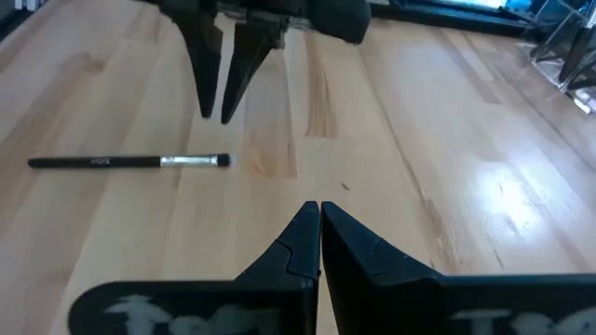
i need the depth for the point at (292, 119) 28.1 cm
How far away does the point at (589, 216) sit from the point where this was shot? 26.2 cm
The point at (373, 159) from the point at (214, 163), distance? 13.4 cm
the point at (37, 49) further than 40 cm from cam no
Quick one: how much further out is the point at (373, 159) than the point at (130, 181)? 5.5 cm
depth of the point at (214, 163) 23.2 cm
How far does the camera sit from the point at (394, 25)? 46.5 cm
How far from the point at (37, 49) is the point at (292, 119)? 25.3 cm
